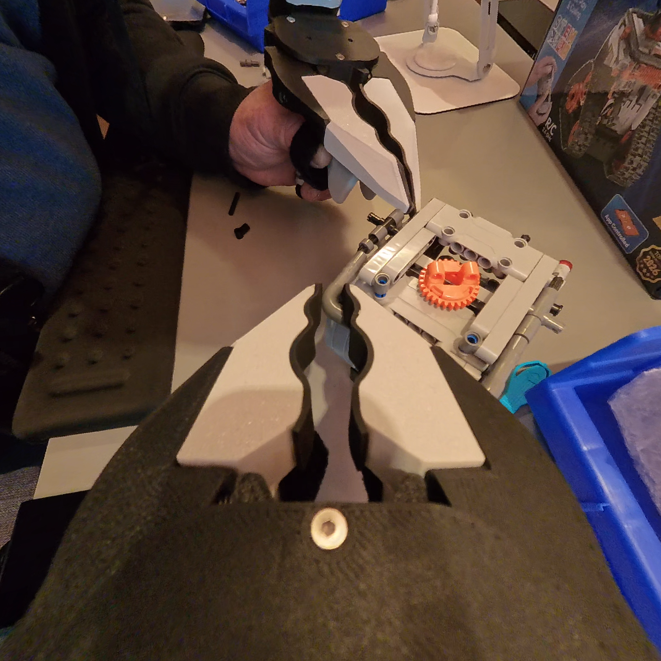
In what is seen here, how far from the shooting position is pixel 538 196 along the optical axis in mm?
319

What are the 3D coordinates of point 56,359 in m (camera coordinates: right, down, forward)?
(-0.200, 0.020, 0.229)

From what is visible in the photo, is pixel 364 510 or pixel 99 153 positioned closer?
pixel 364 510

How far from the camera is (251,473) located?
62 mm

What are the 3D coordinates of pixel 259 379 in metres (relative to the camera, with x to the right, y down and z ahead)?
(-0.019, 0.013, 0.083)

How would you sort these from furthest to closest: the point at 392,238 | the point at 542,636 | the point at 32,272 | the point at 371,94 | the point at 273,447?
the point at 32,272 → the point at 371,94 → the point at 392,238 → the point at 273,447 → the point at 542,636

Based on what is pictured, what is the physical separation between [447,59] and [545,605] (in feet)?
1.979

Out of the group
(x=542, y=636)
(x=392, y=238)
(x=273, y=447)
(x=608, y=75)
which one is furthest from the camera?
(x=608, y=75)

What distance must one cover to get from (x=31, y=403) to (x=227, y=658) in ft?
0.854

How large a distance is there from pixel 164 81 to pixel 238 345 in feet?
1.055

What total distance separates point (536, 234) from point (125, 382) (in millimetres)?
378

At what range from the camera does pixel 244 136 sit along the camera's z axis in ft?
0.817

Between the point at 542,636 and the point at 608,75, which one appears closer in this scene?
the point at 542,636

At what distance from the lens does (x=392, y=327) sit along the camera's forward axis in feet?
0.336

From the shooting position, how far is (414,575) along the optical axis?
4.6cm

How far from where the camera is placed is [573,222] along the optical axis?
0.300 m

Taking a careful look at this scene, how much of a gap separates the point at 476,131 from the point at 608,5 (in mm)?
137

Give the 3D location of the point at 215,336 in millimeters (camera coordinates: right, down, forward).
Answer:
(-95, 4, 256)

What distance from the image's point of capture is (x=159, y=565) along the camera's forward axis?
0.047 m

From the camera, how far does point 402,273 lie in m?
0.152

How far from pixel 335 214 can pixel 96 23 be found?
0.266m

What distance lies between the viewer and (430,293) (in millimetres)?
144

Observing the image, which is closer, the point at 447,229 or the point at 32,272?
the point at 447,229
